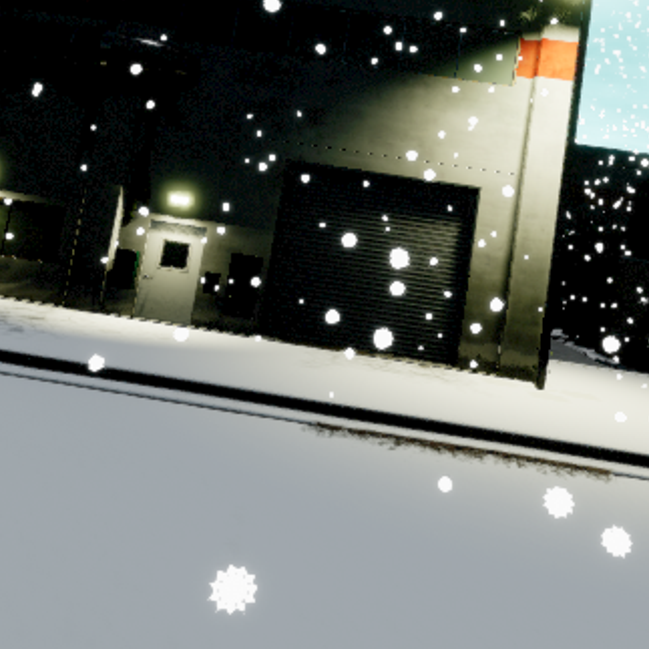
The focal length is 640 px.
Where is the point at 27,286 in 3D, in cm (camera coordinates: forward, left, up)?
(1748, 753, 115)

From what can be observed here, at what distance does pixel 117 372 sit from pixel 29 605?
20.0ft

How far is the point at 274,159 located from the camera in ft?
50.7

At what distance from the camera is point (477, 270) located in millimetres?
15841

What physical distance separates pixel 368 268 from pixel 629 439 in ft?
25.9

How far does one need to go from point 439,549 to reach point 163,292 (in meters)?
12.4

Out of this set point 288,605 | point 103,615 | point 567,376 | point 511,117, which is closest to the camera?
point 103,615

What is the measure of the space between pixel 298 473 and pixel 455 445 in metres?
2.82

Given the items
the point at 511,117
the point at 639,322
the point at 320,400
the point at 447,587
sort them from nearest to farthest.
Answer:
the point at 447,587, the point at 320,400, the point at 511,117, the point at 639,322

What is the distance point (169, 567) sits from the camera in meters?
5.29

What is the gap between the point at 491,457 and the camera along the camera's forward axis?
9.31 meters

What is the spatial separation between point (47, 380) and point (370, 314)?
8.32 m

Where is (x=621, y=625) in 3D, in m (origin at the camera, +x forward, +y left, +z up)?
(5.20, -2.29, -2.23)

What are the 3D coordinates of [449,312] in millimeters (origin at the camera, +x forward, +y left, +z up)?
(16338, -3215, 381)

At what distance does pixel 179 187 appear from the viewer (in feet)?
54.8

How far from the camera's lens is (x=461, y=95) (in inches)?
610

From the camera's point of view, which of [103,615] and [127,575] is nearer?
[103,615]

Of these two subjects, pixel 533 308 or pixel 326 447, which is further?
pixel 533 308

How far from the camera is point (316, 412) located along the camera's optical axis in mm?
10136

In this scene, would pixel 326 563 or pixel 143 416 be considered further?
pixel 143 416

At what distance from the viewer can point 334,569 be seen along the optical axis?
555cm

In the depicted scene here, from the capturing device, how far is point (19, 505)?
237 inches

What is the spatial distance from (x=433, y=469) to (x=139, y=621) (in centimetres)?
460
